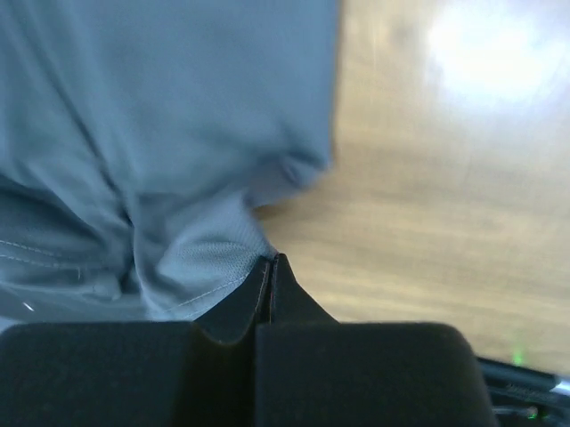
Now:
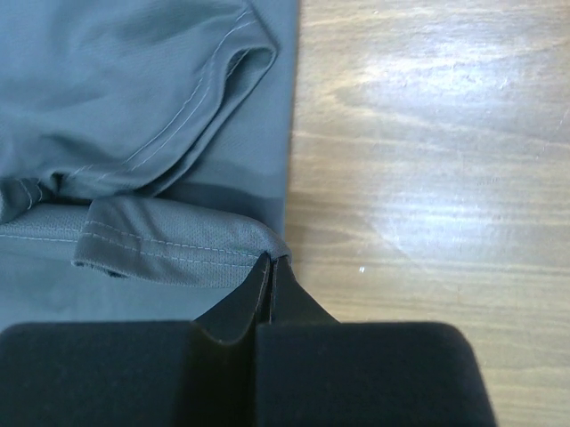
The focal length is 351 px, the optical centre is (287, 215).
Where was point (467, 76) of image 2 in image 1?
out of view
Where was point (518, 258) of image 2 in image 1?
out of view
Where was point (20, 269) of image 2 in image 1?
out of view
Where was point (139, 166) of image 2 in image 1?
out of view
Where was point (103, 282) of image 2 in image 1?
out of view
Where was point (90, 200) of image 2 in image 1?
out of view
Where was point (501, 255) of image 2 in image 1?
out of view
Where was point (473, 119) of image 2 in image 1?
out of view
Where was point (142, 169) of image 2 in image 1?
out of view
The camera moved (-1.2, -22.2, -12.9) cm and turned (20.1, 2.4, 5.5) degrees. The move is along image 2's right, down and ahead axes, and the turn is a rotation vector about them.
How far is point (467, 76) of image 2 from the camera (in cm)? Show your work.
In image 1: out of view, so can't triangulate
Depth ≈ 15.0 cm
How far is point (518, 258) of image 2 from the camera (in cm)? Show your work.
In image 1: out of view, so can't triangulate
Depth ≈ 17.9 cm
